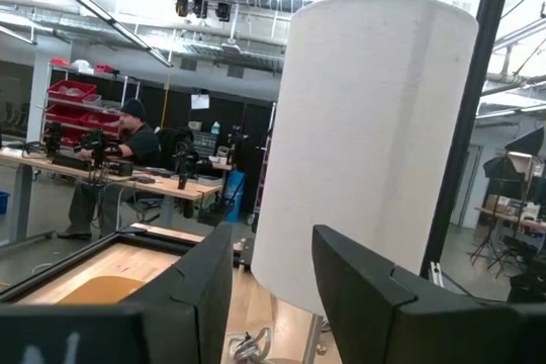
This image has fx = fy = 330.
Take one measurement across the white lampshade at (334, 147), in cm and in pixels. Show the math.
True size ≈ 14.0 cm
Opposite edges: (273, 133), (442, 172)
Apparent size = √((442 − 273)² + (172 − 133)²) = 173 px
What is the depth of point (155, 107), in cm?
497.3
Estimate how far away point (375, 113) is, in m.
0.241
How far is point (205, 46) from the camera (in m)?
4.790
